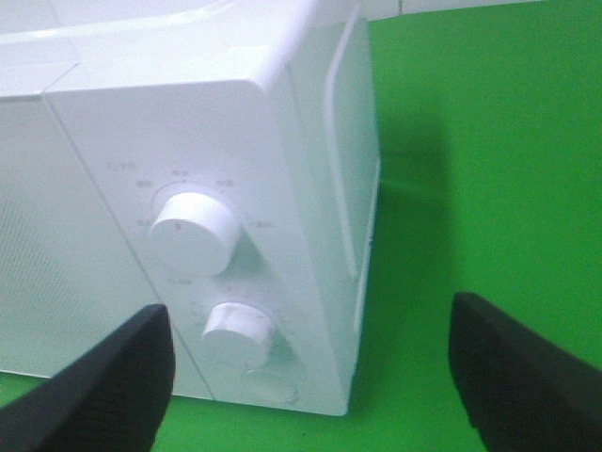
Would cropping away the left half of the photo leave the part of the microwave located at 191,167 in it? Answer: No.
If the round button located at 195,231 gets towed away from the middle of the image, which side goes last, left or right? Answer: Right.
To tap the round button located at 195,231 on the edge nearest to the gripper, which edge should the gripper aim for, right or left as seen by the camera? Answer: Right.
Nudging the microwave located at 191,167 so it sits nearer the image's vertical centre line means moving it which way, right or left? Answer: Right.
